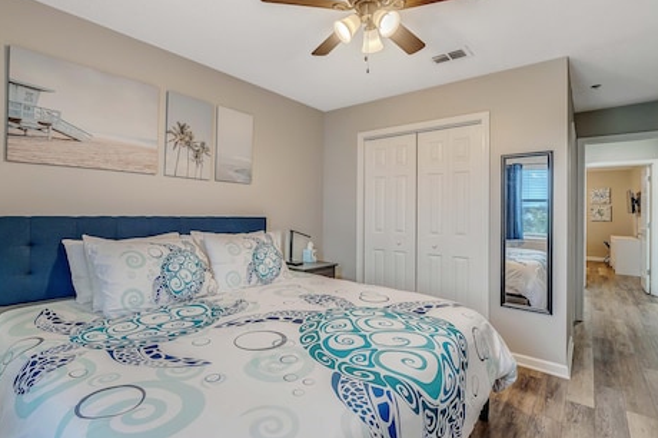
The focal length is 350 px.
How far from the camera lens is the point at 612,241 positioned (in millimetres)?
7637

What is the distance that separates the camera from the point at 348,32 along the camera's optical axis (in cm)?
190

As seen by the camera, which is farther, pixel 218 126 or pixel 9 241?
pixel 218 126

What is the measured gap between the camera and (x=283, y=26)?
2.41 meters

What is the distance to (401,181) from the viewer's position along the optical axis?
3.71 m

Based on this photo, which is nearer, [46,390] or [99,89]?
[46,390]

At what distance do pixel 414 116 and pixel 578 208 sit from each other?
7.99ft

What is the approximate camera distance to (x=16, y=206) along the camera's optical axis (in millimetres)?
2075

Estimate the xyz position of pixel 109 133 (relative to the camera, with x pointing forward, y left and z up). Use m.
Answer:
(2.46, 1.55, 0.60)

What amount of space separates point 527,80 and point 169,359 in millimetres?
3294

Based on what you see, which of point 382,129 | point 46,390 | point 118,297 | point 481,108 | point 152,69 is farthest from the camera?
point 382,129

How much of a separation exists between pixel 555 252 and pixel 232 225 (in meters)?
2.76

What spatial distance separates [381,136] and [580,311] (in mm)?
3323

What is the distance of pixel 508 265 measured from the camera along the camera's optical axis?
3.04 metres

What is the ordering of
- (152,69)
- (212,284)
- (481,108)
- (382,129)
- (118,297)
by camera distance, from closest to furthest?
(118,297), (212,284), (152,69), (481,108), (382,129)

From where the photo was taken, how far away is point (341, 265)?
164 inches

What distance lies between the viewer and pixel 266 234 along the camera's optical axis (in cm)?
300

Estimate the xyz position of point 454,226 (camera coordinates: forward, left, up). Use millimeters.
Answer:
(3355, -1217, -80)

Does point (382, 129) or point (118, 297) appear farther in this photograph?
point (382, 129)

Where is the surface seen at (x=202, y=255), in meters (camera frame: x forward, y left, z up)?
(2.35, 0.86, -0.25)

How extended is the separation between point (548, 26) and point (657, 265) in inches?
210

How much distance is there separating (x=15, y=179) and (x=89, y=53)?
0.97 m

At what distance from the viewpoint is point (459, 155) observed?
3342 millimetres
